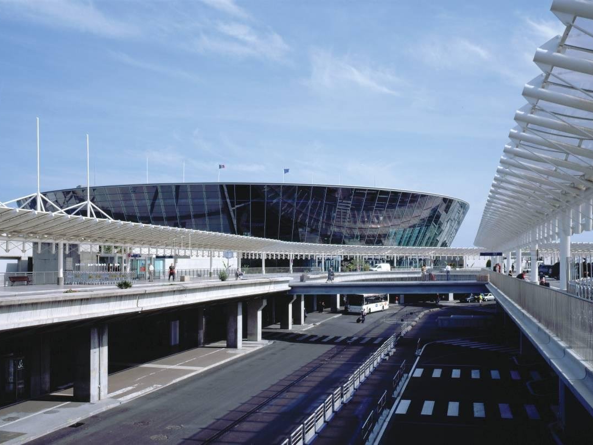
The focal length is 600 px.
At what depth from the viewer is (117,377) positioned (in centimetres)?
3369

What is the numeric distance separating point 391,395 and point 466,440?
24.7 feet

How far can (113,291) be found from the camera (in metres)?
26.7

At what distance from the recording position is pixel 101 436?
2207cm

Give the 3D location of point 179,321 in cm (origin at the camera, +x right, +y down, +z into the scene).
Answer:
(-934, 796, 4793)

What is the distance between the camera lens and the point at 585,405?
10.4 m

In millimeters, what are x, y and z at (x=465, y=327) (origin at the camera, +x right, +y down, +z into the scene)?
(16527, 10278, 58217)

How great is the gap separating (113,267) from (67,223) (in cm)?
1048

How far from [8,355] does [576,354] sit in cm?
2524

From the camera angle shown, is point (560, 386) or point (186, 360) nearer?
point (560, 386)

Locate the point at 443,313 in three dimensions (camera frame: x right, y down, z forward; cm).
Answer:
(1860, 1156, 7534)

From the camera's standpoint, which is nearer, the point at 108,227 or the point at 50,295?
the point at 50,295

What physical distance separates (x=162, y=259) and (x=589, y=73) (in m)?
51.4

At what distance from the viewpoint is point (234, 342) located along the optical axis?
1765 inches

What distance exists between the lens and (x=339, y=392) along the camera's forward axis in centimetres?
2674

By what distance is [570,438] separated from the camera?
20618mm

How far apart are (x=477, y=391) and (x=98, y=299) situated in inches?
741

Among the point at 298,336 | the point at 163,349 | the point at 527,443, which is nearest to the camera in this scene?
the point at 527,443

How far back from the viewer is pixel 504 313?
57442mm

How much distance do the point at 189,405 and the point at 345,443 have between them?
929cm

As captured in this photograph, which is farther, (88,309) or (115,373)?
(115,373)

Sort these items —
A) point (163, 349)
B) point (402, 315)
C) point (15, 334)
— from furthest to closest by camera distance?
point (402, 315) > point (163, 349) > point (15, 334)

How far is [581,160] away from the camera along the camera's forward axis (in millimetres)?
17992
